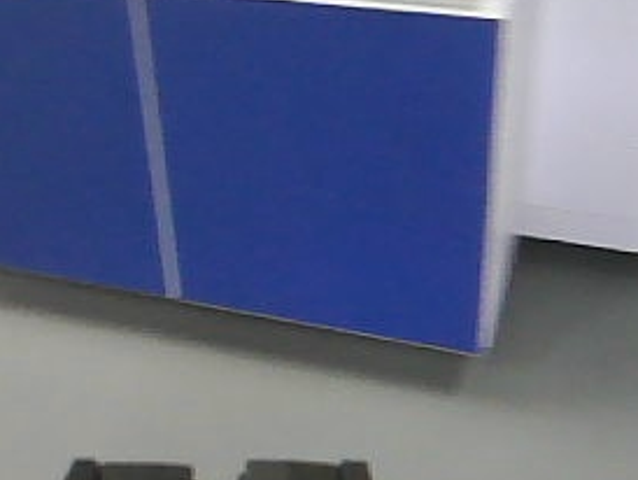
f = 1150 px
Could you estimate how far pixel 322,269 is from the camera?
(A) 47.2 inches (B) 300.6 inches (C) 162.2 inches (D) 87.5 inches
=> (A) 47.2 inches
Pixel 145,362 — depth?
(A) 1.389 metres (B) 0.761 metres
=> (A) 1.389 metres
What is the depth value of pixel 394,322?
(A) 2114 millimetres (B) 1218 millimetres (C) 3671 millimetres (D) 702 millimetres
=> (B) 1218 millimetres
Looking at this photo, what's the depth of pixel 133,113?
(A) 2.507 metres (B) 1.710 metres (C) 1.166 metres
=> (C) 1.166 metres
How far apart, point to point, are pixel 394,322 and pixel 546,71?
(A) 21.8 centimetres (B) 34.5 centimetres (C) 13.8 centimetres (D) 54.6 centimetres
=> (B) 34.5 centimetres
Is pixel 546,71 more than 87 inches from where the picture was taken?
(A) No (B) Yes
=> (A) No
